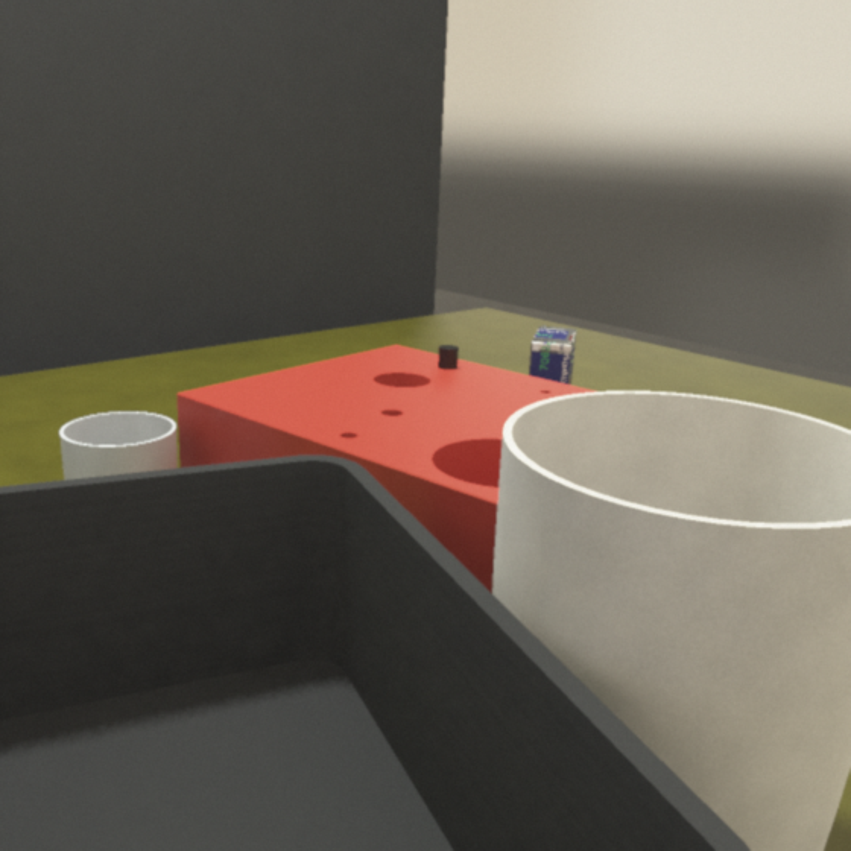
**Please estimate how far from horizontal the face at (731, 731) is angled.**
89°

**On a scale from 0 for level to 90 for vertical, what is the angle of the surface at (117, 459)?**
90°

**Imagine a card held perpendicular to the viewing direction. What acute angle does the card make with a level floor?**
72°

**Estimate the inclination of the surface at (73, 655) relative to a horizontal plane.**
90°

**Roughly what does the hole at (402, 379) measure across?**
2.8 cm

